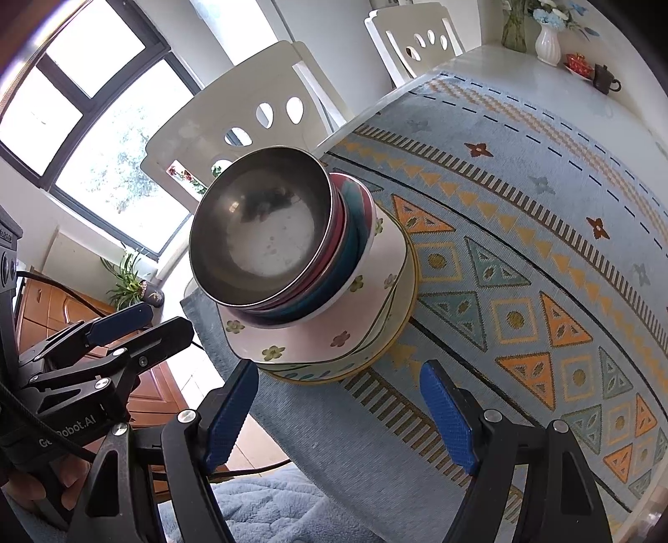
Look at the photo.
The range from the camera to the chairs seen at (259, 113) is thirty-three centimetres.
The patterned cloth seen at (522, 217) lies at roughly twenty-one centimetres from the camera.
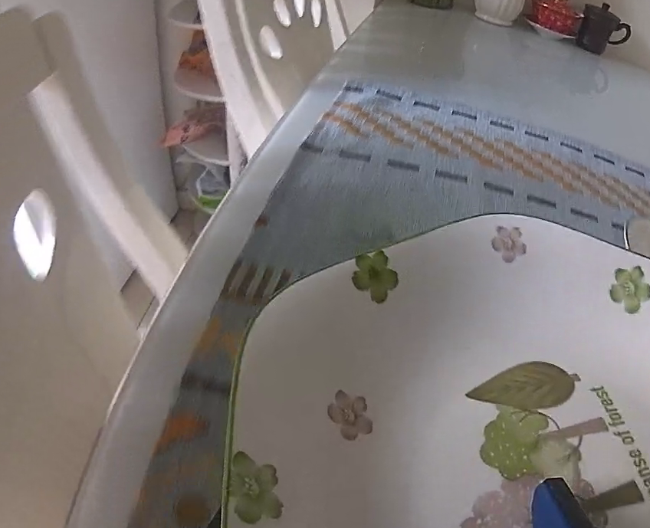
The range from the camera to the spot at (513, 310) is fifteen centimetres.
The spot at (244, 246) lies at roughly twenty-eight centimetres from the camera.
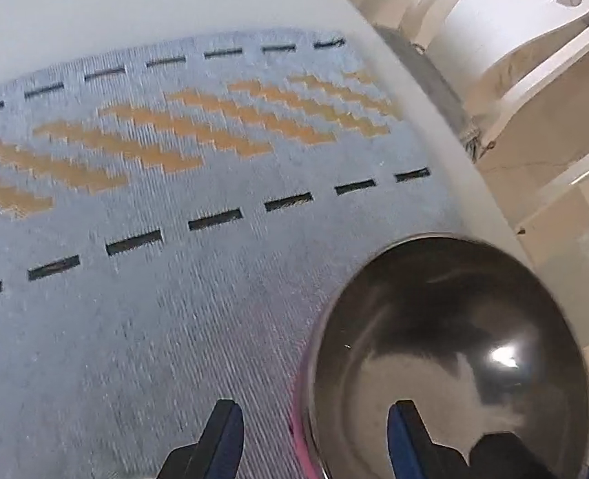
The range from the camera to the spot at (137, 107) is twenty-one centimetres.
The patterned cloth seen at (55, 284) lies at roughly sixteen centimetres from the camera.
